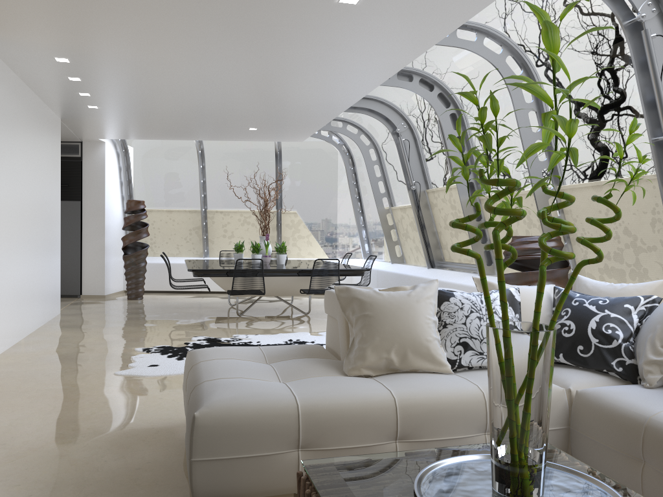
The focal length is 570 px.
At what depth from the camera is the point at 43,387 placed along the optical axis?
14.7 feet

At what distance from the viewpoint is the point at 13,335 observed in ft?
20.1

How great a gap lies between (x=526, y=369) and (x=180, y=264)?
10.7m

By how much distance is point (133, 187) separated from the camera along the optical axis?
1177 cm

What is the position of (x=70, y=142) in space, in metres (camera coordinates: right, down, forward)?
(-4.83, -1.97, 10.61)

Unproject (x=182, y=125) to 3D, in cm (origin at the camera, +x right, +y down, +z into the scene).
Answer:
(-233, -191, 896)

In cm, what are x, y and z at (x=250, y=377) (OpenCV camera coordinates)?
(-41, 66, 293)

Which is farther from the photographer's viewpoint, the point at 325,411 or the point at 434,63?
the point at 434,63

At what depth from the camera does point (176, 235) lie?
12.0m

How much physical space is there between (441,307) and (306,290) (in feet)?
15.4

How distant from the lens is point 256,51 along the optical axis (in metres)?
5.30

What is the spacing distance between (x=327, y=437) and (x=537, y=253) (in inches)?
118

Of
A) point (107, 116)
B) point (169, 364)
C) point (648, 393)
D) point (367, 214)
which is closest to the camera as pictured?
point (648, 393)

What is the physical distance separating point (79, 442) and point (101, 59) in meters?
3.84

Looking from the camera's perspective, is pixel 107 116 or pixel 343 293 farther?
pixel 107 116

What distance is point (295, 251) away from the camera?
12171 mm

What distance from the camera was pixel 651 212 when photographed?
4738 millimetres

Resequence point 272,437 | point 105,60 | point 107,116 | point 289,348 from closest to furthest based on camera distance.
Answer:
1. point 272,437
2. point 289,348
3. point 105,60
4. point 107,116

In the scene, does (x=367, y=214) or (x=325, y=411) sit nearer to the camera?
(x=325, y=411)

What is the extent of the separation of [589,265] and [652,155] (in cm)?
164

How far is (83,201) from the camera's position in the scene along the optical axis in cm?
1065

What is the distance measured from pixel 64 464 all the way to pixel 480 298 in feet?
7.90

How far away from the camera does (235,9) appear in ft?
14.2
